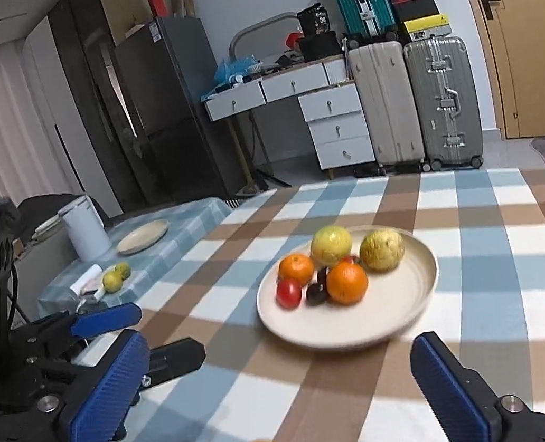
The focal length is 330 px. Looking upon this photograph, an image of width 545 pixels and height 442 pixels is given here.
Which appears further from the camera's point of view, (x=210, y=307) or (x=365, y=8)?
(x=365, y=8)

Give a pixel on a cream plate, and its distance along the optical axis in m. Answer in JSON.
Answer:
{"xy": [401, 309], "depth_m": 0.293}

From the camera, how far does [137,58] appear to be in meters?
2.041

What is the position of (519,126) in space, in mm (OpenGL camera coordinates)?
(1778, 728, -1773)

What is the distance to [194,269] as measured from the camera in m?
0.531

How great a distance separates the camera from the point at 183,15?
84.37 inches

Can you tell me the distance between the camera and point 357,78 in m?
1.644

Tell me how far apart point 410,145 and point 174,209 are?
1323mm

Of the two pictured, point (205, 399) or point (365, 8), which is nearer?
point (205, 399)

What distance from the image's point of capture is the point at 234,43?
2.211 metres

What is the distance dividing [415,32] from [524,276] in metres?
1.751

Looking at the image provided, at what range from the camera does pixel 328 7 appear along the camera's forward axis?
5.885 ft

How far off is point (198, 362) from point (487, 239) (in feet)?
1.187

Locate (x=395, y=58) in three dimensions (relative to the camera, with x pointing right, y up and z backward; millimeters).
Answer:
(653, 891, -1501)

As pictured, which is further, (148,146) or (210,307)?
(148,146)

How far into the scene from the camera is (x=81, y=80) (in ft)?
7.941

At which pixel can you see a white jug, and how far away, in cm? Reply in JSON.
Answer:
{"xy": [85, 227], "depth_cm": 107.0}

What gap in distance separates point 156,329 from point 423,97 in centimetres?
171.3

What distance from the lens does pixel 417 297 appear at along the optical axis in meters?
0.295
